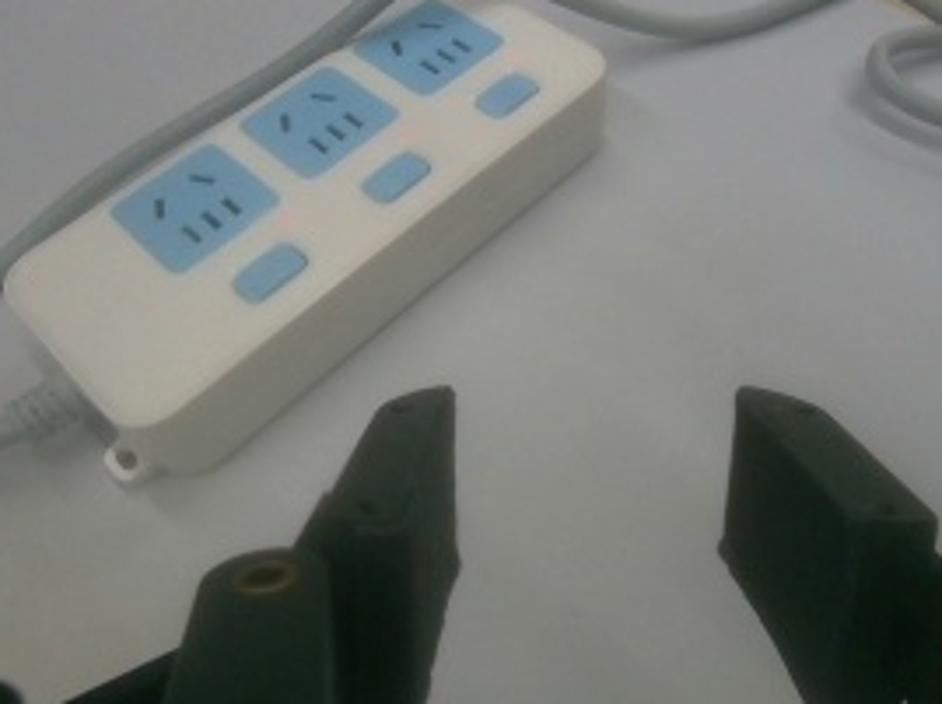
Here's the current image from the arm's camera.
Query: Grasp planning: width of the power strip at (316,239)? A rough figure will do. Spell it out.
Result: seven centimetres
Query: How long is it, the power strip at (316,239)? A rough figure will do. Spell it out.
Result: sixteen centimetres
